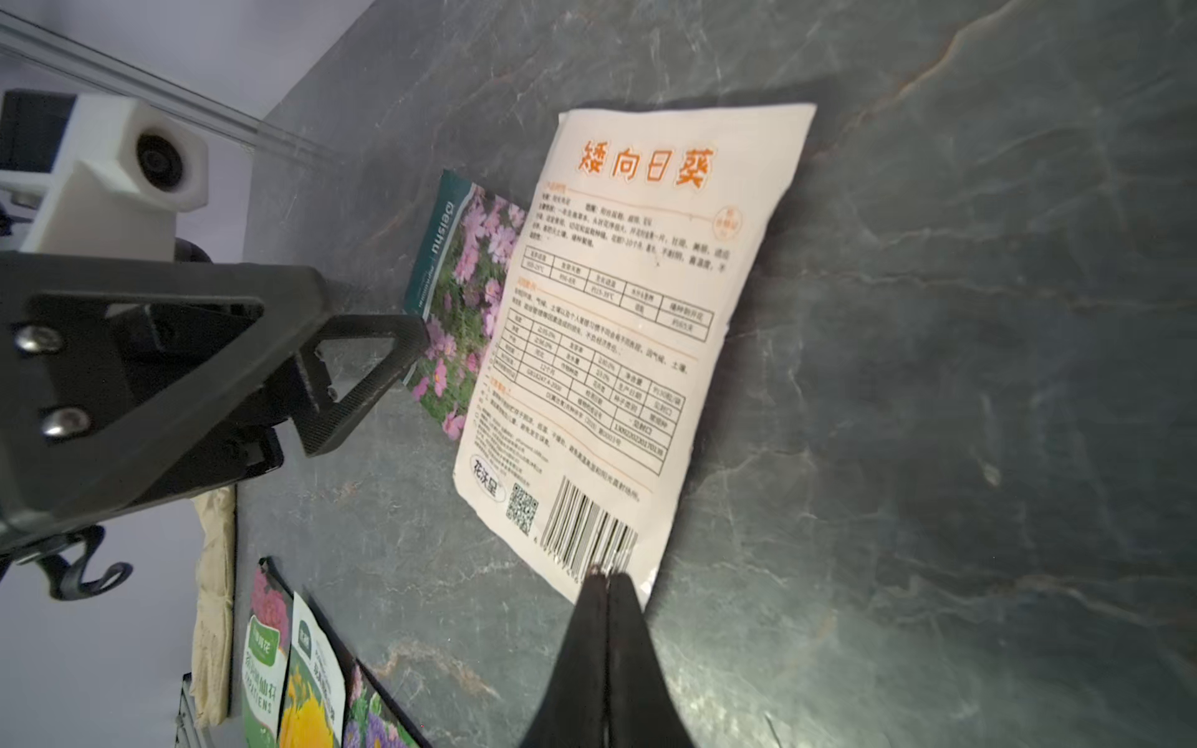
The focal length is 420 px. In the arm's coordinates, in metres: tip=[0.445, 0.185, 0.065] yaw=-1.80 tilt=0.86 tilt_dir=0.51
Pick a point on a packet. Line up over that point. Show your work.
Packet: at (658, 191)
Where the gripper would land: (698, 552)
Offset right in the picture ≈ -0.008 m
Offset up in the picture ≈ 0.112 m
Picture right, in the arm's axes = (cos(yaw), sin(yaw)) = (cos(-1.80), sin(-1.80)) = (-0.227, -0.974)
Picture up, in the arm's axes = (-sin(yaw), cos(yaw)) = (0.974, -0.227)
Move = offset right × picture right + offset up × picture up = -0.008 × (-0.227, -0.974) + 0.112 × (0.974, -0.227) = (0.111, -0.018) m
New position = tip + move = (0.445, 0.185) + (0.111, -0.018) = (0.556, 0.167) m
Distance to move = √(0.111² + (-0.018)²) = 0.112 m
Lined up already (within 0.02 m)? 0.112 ≥ 0.02, so no
